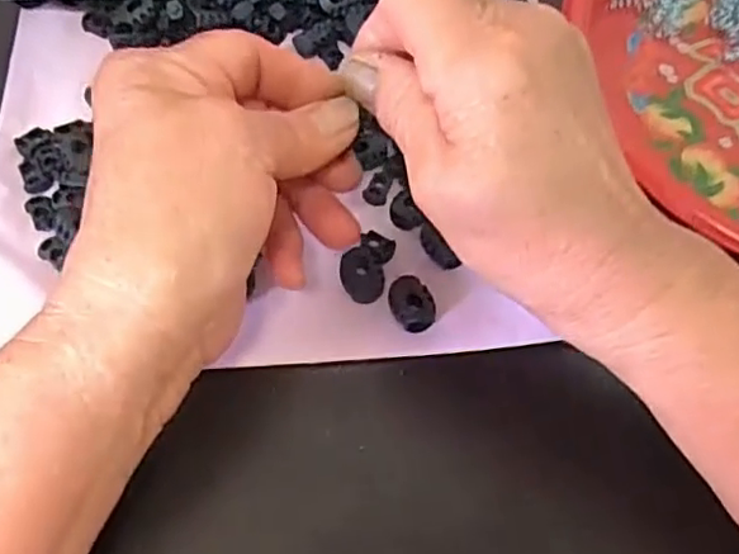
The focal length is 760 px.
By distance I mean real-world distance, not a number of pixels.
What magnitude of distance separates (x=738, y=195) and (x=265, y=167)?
0.228 meters

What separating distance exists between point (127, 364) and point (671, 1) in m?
0.337

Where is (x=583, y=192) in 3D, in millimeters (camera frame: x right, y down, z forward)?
(61, -24, 215)

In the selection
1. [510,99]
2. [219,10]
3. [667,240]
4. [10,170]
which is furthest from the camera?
[219,10]

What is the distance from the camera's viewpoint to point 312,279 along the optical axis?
0.305 meters

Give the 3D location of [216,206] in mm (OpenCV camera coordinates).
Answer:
(-42, -19, 206)

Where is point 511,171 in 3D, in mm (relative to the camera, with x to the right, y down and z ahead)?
(39, -29, 208)

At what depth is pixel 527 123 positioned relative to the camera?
207mm

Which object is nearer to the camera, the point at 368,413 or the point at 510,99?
the point at 510,99

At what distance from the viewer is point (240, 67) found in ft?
0.813

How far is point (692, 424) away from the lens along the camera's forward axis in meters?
0.230

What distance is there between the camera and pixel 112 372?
199mm

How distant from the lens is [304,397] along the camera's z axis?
0.339 metres

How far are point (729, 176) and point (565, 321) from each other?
0.167 meters

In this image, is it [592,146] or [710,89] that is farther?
[710,89]

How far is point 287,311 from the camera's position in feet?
0.978

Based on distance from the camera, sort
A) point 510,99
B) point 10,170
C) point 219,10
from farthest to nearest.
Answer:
point 219,10
point 10,170
point 510,99

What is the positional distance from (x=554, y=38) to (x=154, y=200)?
121 millimetres

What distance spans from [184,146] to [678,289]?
146 mm

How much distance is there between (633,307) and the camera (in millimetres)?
220

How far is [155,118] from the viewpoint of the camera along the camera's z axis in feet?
0.698

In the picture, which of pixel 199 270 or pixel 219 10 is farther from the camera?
pixel 219 10

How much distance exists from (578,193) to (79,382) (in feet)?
0.477
